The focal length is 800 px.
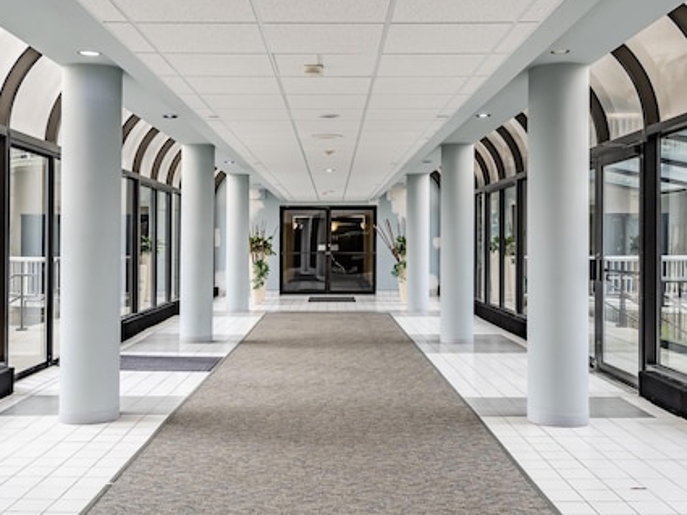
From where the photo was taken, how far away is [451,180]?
11.6 meters

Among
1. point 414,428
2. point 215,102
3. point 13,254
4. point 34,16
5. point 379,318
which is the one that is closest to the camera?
point 34,16

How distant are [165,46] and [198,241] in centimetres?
635

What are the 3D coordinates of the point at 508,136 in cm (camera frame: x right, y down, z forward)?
(257, -189, 1261)

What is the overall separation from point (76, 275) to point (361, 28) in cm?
310

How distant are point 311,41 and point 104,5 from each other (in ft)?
4.35

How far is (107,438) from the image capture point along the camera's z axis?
5854 millimetres

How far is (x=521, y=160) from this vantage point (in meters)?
12.8

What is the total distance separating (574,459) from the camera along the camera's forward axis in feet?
17.6

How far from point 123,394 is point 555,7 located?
5201 millimetres

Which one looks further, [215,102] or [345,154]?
[345,154]

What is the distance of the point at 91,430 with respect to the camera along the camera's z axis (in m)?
6.12

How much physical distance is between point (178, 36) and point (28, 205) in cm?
469

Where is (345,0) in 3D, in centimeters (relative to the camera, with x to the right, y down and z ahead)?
(1, -138, 434)

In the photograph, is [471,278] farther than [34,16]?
Yes

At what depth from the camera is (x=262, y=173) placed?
15.2 meters

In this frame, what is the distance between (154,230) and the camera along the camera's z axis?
14.5 metres

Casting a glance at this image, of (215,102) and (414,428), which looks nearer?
(414,428)

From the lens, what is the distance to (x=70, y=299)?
640 cm

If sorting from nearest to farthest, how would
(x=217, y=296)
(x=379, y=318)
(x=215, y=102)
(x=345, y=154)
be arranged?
(x=215, y=102)
(x=345, y=154)
(x=379, y=318)
(x=217, y=296)

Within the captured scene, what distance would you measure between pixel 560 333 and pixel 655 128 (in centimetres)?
247

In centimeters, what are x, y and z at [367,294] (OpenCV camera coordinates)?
(70, 109, 2349)

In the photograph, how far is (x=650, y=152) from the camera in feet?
25.8
